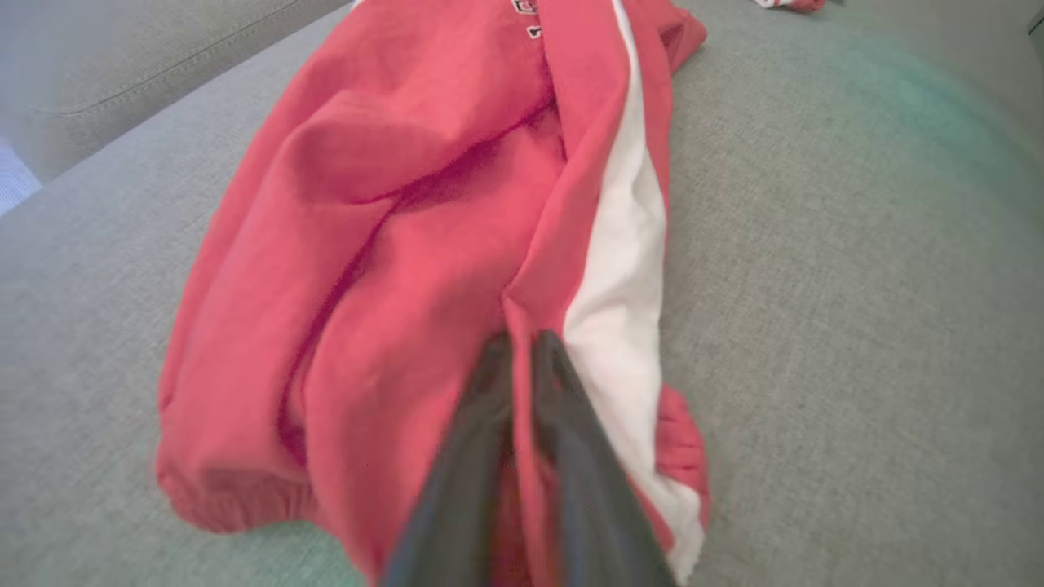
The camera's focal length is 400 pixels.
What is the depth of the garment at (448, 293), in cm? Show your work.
True size ≈ 13.2 cm
Opposite edges: (183, 293), (661, 293)
Size in pixels = 661 - 183 = 478 px
Distance = focal length × true size / size in pixels = 400 × 13.2 / 478 = 11.0 cm
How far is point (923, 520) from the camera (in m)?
0.107
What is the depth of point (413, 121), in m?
0.118
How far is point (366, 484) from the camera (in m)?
0.084
